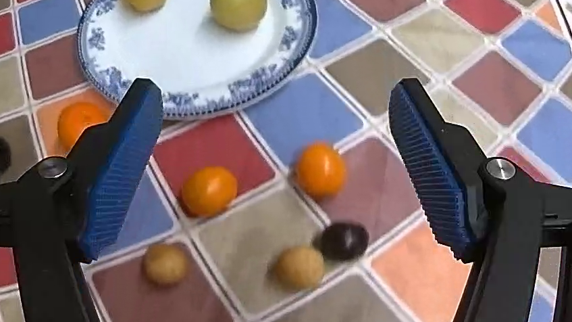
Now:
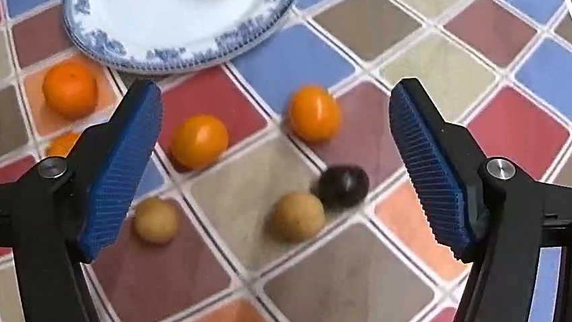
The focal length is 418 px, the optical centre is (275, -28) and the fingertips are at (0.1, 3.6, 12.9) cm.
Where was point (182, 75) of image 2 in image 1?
[194, 121]
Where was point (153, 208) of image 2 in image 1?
[163, 253]
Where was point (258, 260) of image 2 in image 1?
[260, 303]
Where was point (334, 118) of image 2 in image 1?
[340, 175]
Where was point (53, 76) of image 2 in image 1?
[68, 115]
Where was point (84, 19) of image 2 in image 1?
[98, 54]
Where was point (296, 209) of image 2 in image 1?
[297, 262]
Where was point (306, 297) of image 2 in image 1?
out of view
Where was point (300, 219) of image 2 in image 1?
[301, 271]
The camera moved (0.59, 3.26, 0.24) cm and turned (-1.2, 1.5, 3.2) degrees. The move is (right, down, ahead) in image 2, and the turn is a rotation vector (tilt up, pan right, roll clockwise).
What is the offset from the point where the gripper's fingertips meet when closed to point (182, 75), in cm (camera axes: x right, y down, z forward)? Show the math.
Same point in image 1: (194, 121)
Lens distortion: too large to triangulate
Depth by eye ≈ 29.1 cm
Right of the camera ≈ -6.7 cm
Down from the camera ≈ 7.5 cm
Offset = (right, down, depth) - fingertips = (-6.7, 7.5, 29.1) - (0.1, 3.6, 12.9) = (-6.8, 3.9, 16.2) cm
Between the fingers? no
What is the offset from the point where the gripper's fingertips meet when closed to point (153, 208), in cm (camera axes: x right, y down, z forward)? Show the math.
Same point in image 1: (163, 253)
Lens distortion: too large to triangulate
Depth by eye ≈ 19.0 cm
Right of the camera ≈ -6.5 cm
Down from the camera ≈ 12.5 cm
Offset = (right, down, depth) - fingertips = (-6.5, 12.5, 19.0) - (0.1, 3.6, 12.9) = (-6.6, 8.9, 6.1) cm
Between the fingers? no
